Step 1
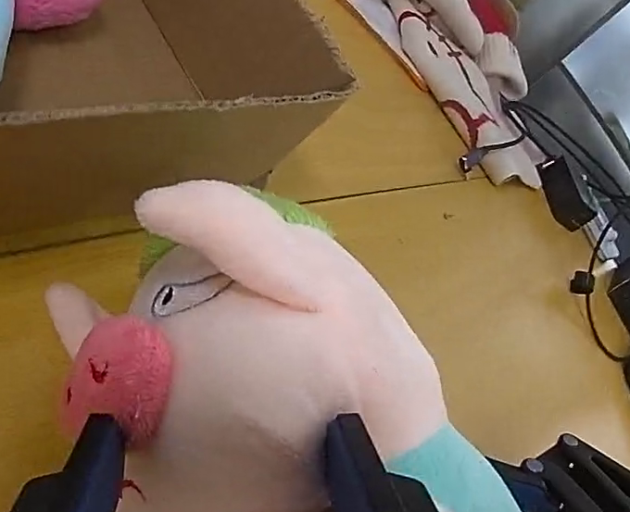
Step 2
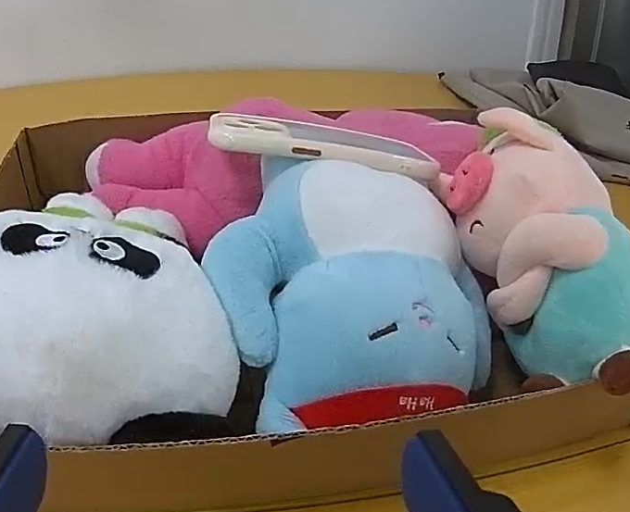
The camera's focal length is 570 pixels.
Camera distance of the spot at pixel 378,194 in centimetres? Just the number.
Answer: 30.5
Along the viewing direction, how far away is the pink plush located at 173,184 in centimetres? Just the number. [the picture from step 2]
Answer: 42.4
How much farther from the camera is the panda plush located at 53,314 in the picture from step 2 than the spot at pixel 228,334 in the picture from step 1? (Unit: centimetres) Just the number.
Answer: 8.1
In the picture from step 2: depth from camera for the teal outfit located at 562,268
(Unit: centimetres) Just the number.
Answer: 28.3
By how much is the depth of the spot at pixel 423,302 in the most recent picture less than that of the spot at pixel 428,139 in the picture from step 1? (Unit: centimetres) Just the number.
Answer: 16.2
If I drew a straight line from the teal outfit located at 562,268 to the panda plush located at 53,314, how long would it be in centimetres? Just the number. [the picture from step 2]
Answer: 24.7
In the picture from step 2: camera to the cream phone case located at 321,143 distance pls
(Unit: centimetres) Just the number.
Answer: 33.5
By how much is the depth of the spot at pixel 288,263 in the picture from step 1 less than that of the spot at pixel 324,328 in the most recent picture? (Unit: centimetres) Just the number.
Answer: 13.6
